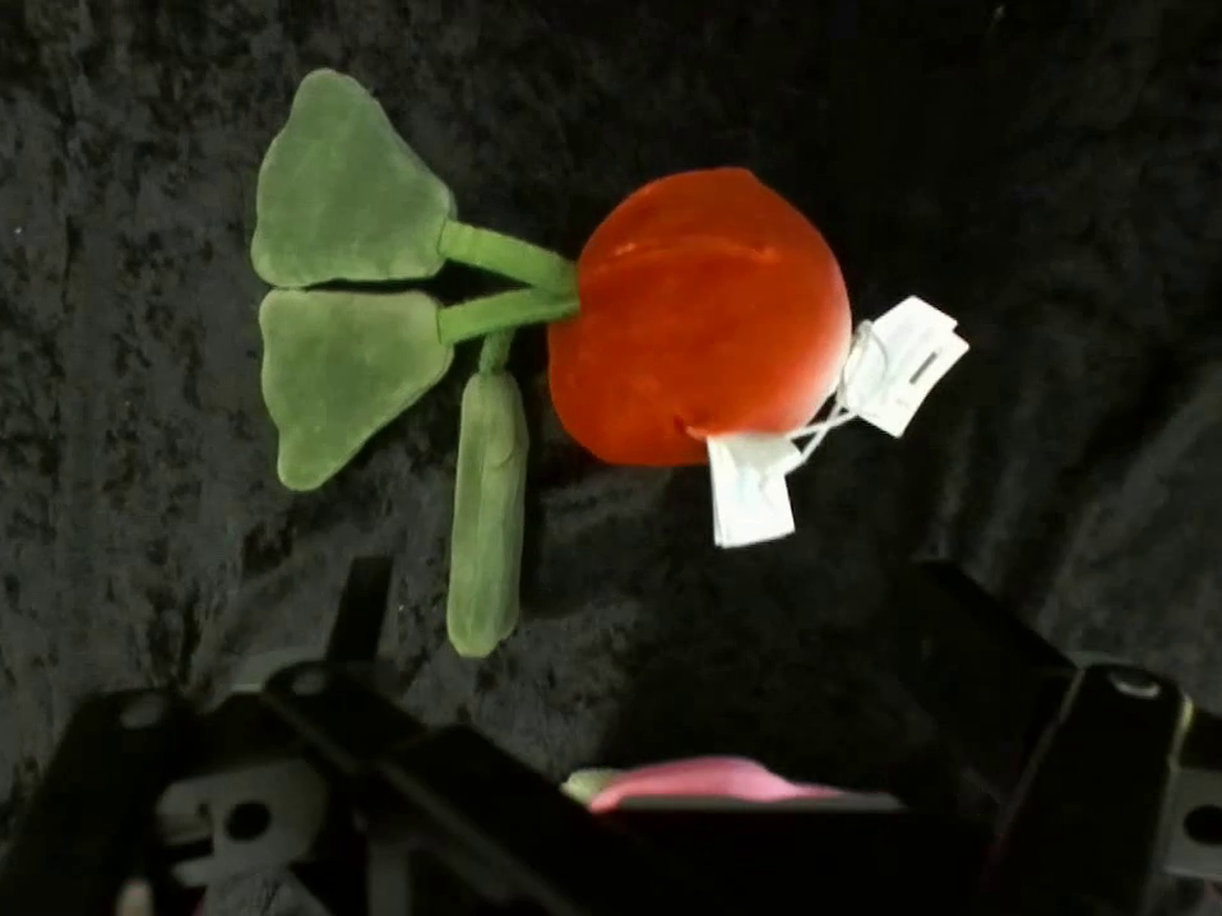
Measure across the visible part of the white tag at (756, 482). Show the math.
Real size ≈ 2.6 cm
Edge pixels: (753, 435), (761, 541)
Size in pixels = √((761 - 753)² + (541 - 435)²) = 106 px
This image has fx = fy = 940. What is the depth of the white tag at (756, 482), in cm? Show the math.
Distance from the camera = focal length × real size / size in pixels = 940 × 2.6 / 106 = 23.1 cm
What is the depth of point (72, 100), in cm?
31.8
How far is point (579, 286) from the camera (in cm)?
24.8
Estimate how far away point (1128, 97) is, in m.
0.26
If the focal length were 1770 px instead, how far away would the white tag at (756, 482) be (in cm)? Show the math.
Distance from the camera = focal length × real size / size in pixels = 1770 × 2.6 / 106 = 43.4 cm
